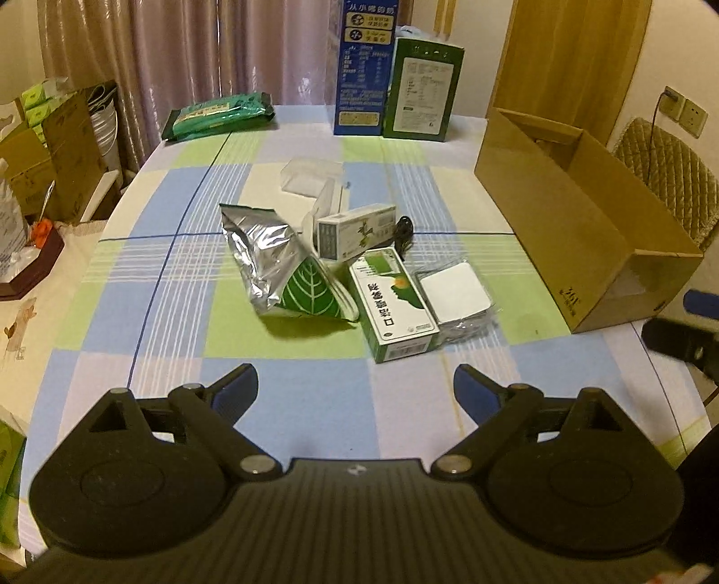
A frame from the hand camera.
width of the leaf-print foil pouch located at (x=283, y=274) in scene = 7.1 centimeters
less depth (the leaf-print foil pouch located at (x=283, y=274) vs the green packet located at (x=236, y=112)) = the leaf-print foil pouch
distance between the green packet located at (x=236, y=112) and the leaf-print foil pouch located at (x=283, y=274) = 42.9 centimeters
